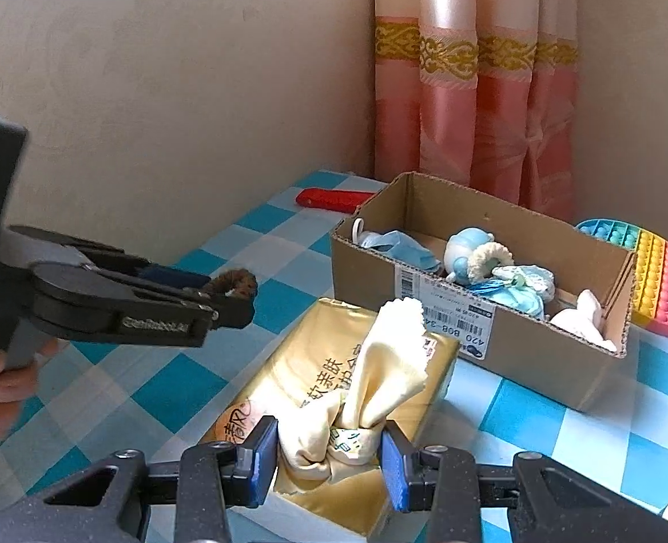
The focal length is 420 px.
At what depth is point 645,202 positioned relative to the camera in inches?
34.77

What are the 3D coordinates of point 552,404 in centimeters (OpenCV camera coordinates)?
(15.8, 9.1, 26.6)

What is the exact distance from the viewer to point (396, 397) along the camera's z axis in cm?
12.0

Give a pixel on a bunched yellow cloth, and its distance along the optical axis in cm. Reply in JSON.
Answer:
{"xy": [362, 401], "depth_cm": 12.5}

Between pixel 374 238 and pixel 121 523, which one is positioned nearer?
pixel 121 523

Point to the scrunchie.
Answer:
[233, 284]

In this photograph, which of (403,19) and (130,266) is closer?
(130,266)

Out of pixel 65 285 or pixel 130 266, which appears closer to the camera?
pixel 65 285

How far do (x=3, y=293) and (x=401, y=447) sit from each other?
152 millimetres

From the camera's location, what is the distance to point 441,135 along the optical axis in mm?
535

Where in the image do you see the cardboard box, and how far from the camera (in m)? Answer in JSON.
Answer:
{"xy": [533, 347], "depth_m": 0.255}

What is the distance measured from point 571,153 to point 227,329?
0.987 m

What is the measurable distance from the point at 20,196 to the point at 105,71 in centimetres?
12.2

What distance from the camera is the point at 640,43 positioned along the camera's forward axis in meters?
0.701

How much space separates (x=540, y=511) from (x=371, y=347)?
0.237 ft

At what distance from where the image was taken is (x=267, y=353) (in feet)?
1.039

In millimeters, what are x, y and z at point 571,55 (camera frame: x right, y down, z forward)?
(526, -506, 762)

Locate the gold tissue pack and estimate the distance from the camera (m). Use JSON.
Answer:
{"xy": [322, 372], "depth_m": 0.220}

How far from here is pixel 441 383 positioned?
0.216 m

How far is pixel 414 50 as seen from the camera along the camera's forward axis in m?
0.564

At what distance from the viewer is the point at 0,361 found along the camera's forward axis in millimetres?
142
